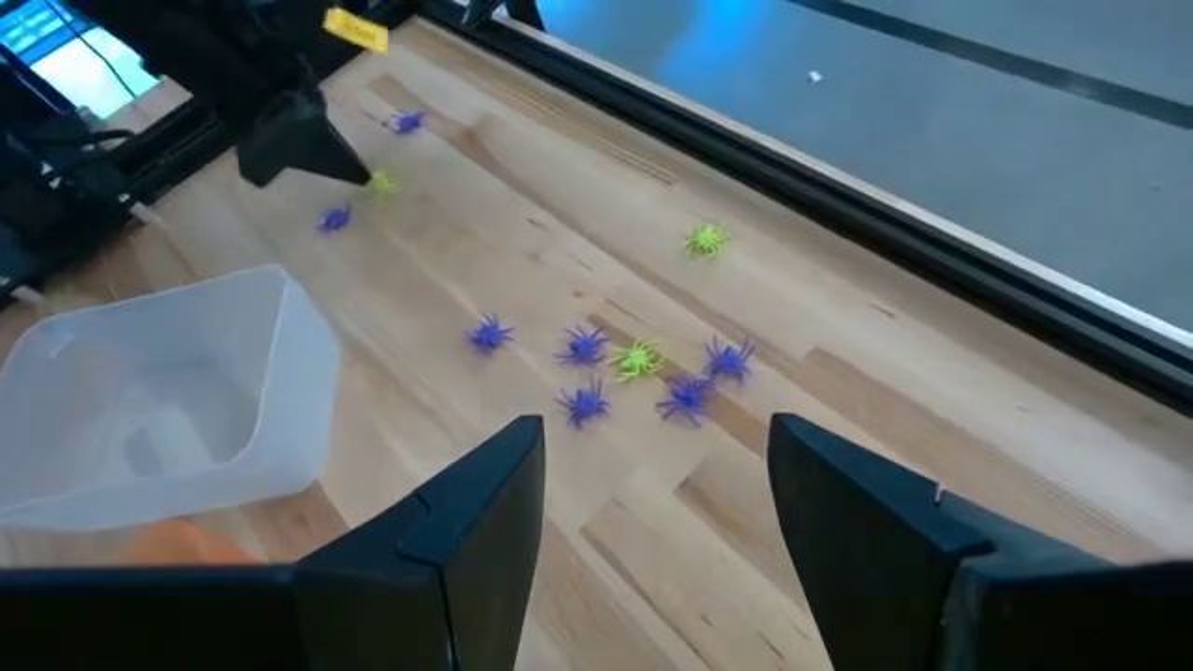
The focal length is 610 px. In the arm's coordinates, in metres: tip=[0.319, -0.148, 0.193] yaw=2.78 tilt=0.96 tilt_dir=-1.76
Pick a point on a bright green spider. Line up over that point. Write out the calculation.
Bright green spider: pixel (636, 360)
Going straight down, the gripper lands at: (734, 612)
Gap right in the image: about -0.041 m
Gap up in the image: about 0.135 m
Image right, in the arm's axes = (cos(yaw), sin(yaw)) = (cos(2.78), sin(2.78)) = (-0.935, 0.354)
Image up, in the arm's axes = (-sin(yaw), cos(yaw)) = (-0.354, -0.935)
Move = gap right * image right + gap up * image up = -0.041 * (-0.935, 0.354) + 0.135 * (-0.354, -0.935) = (-0.009, -0.141) m
New position = tip + move = (0.319, -0.148) + (-0.009, -0.141) = (0.310, -0.289) m
Length of the move = sqrt((-0.009)^2 + (-0.141)^2) = 0.141 m
Already lined up (within 0.02 m)? 0.141 >= 0.02, so no
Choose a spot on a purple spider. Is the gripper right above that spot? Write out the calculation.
Purple spider: pixel (491, 336)
Going straight down, the gripper lands at: (734, 612)
Gap right in the image: about -0.133 m
Gap up in the image: about 0.162 m
Image right, in the arm's axes = (cos(yaw), sin(yaw)) = (cos(2.78), sin(2.78)) = (-0.935, 0.354)
Image up, in the arm's axes = (-sin(yaw), cos(yaw)) = (-0.354, -0.935)
Move = gap right * image right + gap up * image up = -0.133 * (-0.935, 0.354) + 0.162 * (-0.354, -0.935) = (0.067, -0.199) m
New position = tip + move = (0.319, -0.148) + (0.067, -0.199) = (0.386, -0.347) m
Length of the move = sqrt(0.067^2 + (-0.199)^2) = 0.210 m
Lined up (within 0.02 m)? 0.210 >= 0.02, so no
